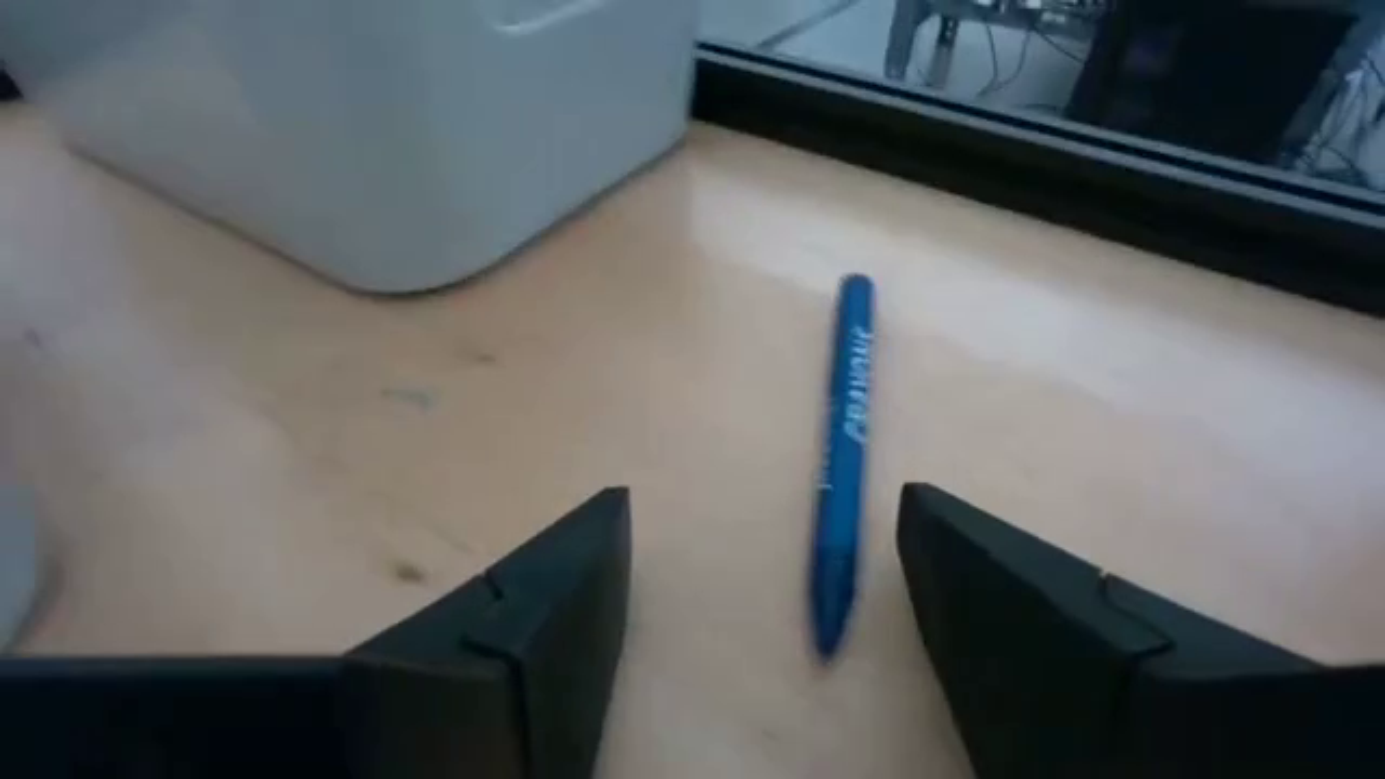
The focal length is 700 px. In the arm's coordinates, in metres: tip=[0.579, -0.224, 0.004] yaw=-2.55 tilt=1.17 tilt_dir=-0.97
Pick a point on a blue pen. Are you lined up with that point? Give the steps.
Blue pen: at (840, 455)
Going straight down, the gripper lands at: (760, 554)
Offset right in the picture ~ 0.015 m
Offset up in the picture ~ 0.015 m
Picture right, in the arm's axes = (cos(yaw), sin(yaw)) = (cos(-2.55), sin(-2.55)) = (-0.830, -0.558)
Picture up, in the arm's axes = (-sin(yaw), cos(yaw)) = (0.558, -0.830)
Move = offset right * picture right + offset up * picture up = 0.015 * (-0.830, -0.558) + 0.015 * (0.558, -0.830) = (-0.004, -0.021) m
New position = tip + move = (0.579, -0.224) + (-0.004, -0.021) = (0.575, -0.245) m
Length of the move = sqrt((-0.004)**2 + (-0.021)**2) = 0.021 m
Lined up (within 0.02 m)? 0.021 >= 0.02, so no
